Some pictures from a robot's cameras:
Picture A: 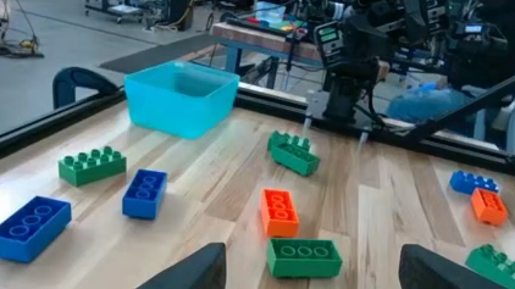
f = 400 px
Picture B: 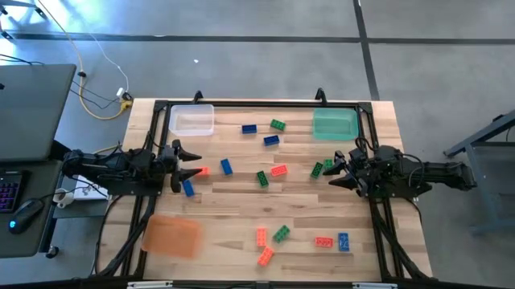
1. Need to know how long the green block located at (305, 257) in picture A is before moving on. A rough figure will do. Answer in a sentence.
The object referred to as the green block located at (305, 257) in picture A is roughly 7 cm long.
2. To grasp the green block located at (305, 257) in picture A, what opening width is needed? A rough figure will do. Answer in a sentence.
From the image, the width of the green block located at (305, 257) in picture A is estimated at 4 cm.
